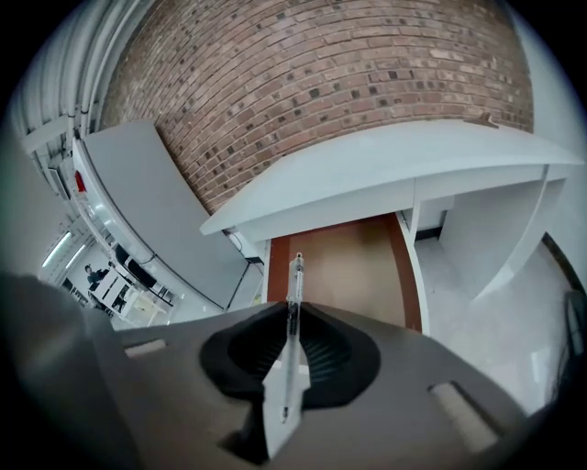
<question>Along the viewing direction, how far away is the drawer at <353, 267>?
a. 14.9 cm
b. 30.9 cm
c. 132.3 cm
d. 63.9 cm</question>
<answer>b. 30.9 cm</answer>
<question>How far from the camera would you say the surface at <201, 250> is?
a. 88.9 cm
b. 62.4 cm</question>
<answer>a. 88.9 cm</answer>
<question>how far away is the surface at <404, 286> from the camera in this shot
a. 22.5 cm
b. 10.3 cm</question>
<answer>a. 22.5 cm</answer>
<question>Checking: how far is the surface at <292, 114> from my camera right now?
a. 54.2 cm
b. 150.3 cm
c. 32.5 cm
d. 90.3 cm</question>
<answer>a. 54.2 cm</answer>
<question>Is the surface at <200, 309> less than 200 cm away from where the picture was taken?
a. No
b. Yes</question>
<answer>b. Yes</answer>
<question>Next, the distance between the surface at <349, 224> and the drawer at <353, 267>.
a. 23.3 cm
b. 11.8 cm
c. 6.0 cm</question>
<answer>b. 11.8 cm</answer>
